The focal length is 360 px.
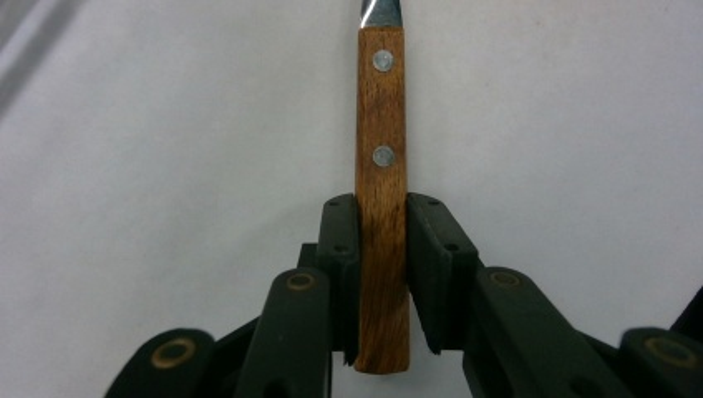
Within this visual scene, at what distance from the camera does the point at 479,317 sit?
0.065m

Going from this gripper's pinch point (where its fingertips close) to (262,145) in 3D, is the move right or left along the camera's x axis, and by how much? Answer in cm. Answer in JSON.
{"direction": "left", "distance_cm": 3.8}

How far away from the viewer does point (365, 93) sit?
0.089m

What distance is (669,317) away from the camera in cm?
10.9

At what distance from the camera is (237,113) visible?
11.4cm

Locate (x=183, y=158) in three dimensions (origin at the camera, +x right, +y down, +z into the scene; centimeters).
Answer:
(-5.3, -1.3, 11.4)

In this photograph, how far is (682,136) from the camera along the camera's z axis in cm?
11.1

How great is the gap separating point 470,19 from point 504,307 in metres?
0.094

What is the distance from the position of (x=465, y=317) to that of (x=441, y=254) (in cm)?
1.4

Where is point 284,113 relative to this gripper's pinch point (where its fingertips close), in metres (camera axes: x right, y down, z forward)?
(-0.031, -0.035, 0.000)

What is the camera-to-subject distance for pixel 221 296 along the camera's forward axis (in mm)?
112

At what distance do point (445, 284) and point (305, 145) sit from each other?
2.51 inches

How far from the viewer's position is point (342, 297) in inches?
2.73

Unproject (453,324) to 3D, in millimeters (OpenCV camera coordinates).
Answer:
(21, 25, 72)

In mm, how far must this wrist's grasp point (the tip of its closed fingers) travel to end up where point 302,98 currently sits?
47

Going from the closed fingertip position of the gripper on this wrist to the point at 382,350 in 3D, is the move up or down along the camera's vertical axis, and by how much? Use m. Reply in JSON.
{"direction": "down", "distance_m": 0.029}

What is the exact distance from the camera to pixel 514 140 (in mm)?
112

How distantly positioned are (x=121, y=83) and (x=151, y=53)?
0.045 ft

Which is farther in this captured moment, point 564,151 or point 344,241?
point 564,151

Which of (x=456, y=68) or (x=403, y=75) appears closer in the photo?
(x=403, y=75)

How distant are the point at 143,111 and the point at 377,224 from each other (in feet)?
0.280

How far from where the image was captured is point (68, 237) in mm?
113

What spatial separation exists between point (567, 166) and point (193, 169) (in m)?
0.118

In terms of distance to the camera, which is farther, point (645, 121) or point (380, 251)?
point (645, 121)

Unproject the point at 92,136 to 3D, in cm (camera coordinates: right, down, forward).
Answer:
(-8.4, -2.0, 11.5)
